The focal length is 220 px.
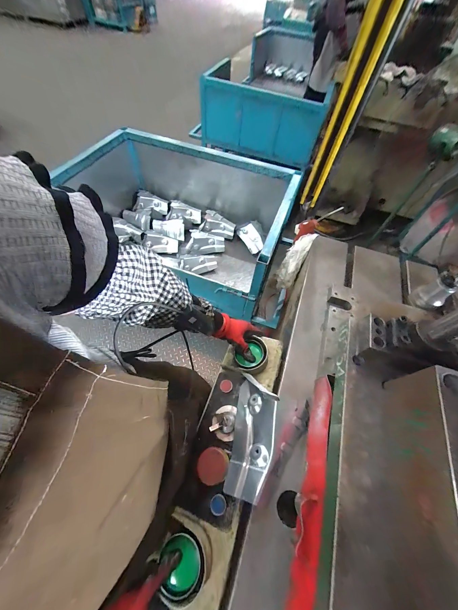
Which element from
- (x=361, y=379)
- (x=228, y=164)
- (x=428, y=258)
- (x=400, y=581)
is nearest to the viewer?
(x=400, y=581)

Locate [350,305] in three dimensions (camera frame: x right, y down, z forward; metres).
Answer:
(0.327, 0.000, 0.585)

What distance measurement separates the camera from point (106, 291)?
24.9cm

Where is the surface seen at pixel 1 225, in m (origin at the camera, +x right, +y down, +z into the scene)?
(-0.128, -0.045, 0.127)

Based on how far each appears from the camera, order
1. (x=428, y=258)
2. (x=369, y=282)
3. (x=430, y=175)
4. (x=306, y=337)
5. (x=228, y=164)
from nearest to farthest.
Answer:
(x=306, y=337)
(x=369, y=282)
(x=228, y=164)
(x=430, y=175)
(x=428, y=258)

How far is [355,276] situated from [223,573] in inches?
28.71

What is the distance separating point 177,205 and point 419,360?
136.1 cm

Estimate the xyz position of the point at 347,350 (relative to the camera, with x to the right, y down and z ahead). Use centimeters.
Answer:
(22.2, 8.5, 40.6)

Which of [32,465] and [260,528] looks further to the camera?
[260,528]

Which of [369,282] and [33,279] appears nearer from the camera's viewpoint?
[33,279]

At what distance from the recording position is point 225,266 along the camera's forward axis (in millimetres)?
1244

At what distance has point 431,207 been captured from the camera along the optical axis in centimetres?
204.1

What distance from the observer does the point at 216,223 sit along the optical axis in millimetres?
1310

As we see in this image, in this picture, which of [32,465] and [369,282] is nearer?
[32,465]

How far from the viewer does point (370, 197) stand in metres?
2.213

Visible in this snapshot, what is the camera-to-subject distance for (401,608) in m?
0.222

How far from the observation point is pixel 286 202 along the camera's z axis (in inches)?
36.97

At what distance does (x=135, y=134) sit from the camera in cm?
111.1

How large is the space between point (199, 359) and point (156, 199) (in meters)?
1.016

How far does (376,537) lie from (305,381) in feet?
0.881

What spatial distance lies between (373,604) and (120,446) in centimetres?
32.5

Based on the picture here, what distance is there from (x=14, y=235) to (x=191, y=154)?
1270 millimetres

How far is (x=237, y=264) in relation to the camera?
126.2cm
